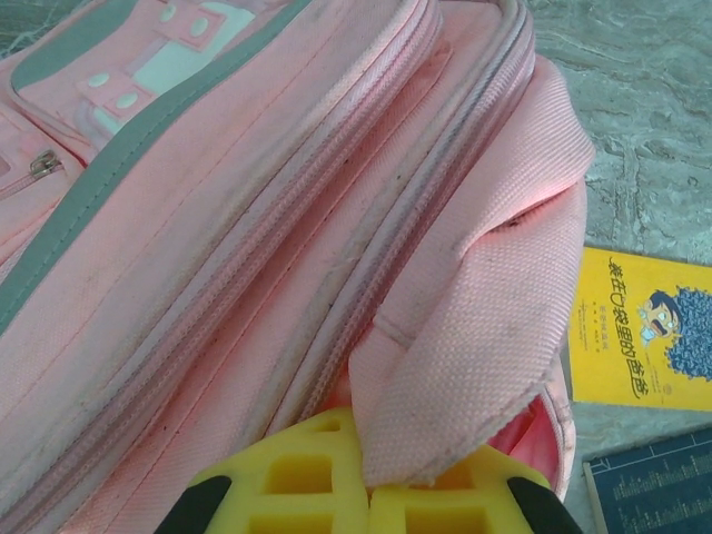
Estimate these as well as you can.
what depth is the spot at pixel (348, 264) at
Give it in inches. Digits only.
3.7
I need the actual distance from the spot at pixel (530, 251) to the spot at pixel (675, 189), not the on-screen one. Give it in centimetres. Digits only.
51.3
